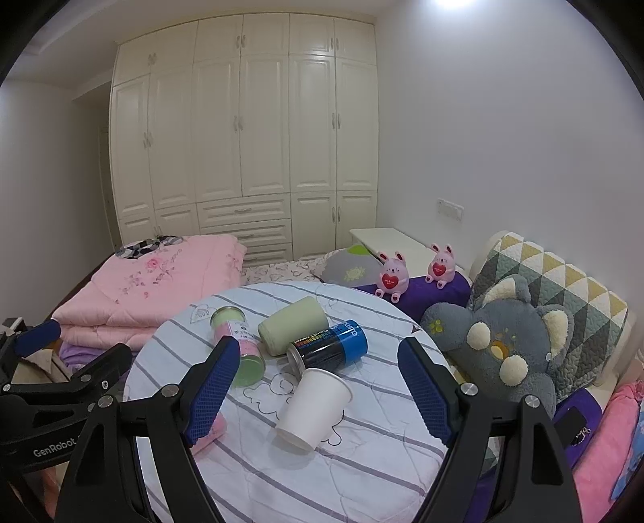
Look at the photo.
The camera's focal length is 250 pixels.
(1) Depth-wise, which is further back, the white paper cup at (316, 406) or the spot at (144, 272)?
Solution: the spot at (144, 272)
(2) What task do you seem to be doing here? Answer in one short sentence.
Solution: You seem to be reaching for the cups and containers on the round table to pick up or arrange them.
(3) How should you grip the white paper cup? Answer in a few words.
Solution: Gently, so it isn't crushed.
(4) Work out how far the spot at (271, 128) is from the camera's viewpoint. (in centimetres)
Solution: 168 centimetres
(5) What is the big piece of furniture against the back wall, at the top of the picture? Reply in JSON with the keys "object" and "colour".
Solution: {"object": "wardrobe", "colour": "white"}
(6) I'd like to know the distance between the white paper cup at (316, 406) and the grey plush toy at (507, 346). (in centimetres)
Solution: 65 centimetres
